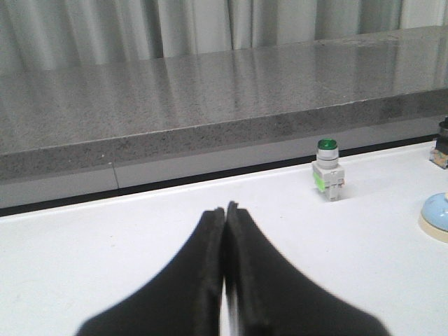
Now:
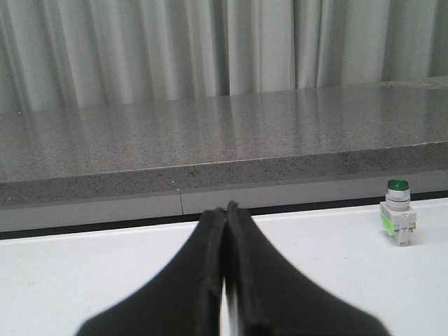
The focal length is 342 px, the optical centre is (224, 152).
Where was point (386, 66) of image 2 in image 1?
[318, 24]
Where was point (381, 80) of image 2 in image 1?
[314, 38]
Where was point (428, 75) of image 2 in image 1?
[357, 32]
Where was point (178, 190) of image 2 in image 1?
[110, 163]
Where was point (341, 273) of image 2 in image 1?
[277, 233]
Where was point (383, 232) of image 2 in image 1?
[315, 189]
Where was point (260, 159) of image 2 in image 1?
[195, 126]
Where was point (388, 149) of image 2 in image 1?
[318, 109]
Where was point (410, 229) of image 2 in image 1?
[339, 185]
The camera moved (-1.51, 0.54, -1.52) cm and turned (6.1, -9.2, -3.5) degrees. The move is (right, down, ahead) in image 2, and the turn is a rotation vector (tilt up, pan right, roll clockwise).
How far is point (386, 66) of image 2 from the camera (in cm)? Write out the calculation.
Same point in image 1: (318, 24)
Lens distortion: small
With the camera's turn undone = (318, 24) rotated by (-6.1, 9.2, 3.5) degrees = (383, 65)
Shift in x = 383 - 386 = -3 px, too small to triangulate
Estimated depth ≈ 116.9 cm
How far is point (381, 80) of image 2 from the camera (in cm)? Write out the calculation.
Same point in image 1: (314, 38)
Lens distortion: small
With the camera's turn undone = (314, 38) rotated by (-6.1, 9.2, 3.5) degrees = (378, 79)
Shift in x = 378 - 381 = -3 px, too small to triangulate
Estimated depth ≈ 117.3 cm
